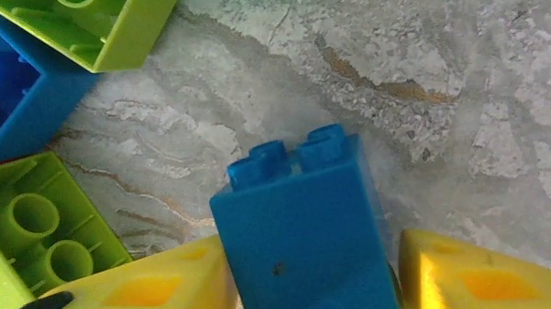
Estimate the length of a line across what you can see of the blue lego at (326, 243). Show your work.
Real size ≈ 3.1 cm
Edges: (231, 270), (379, 229)
Size in the image = √((379 - 231)² + (270 - 229)²) = 154 px
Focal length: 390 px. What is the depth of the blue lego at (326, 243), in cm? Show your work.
Depth = focal length × real size / size in the image = 390 × 3.1 / 154 = 7.9 cm
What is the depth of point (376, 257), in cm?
7.5
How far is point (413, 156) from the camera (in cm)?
10.4
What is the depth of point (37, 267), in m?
0.093
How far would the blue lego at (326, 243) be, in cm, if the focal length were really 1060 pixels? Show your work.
Depth = focal length × real size / size in the image = 1060 × 3.1 / 154 = 21.3 cm
